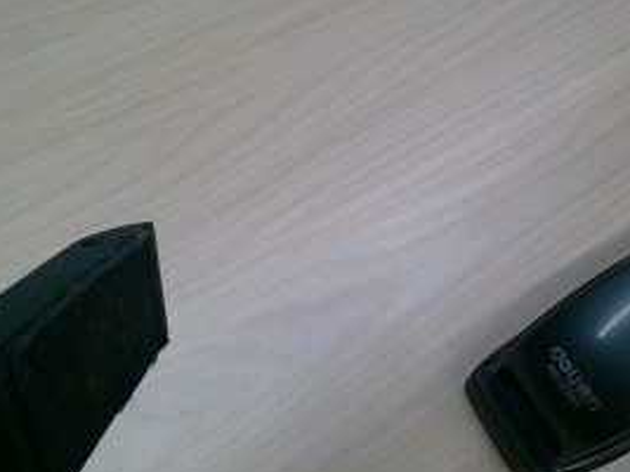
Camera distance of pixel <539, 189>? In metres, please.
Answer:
Roughly 0.235 m.
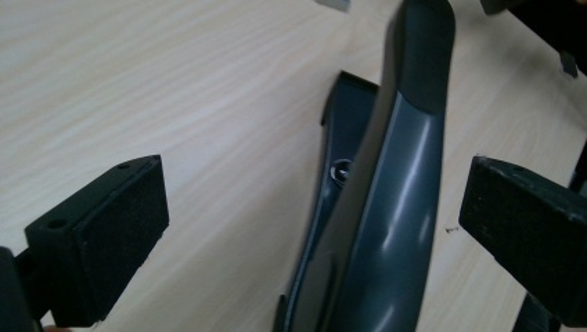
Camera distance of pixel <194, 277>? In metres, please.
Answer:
Roughly 0.170 m.
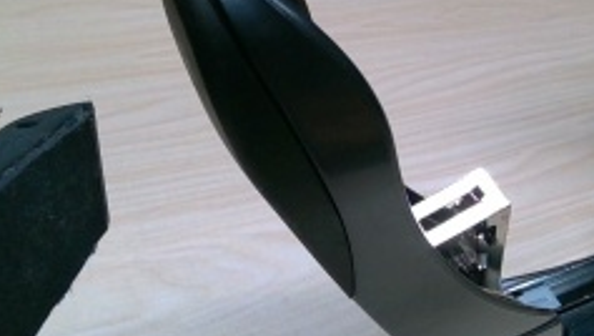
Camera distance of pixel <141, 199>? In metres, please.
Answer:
Roughly 0.305 m.
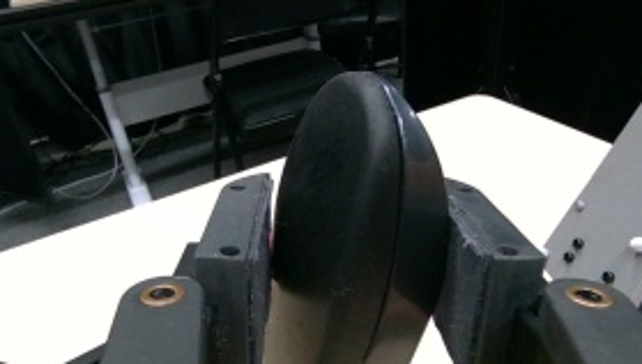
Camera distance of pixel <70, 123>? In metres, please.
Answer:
Roughly 1.963 m.
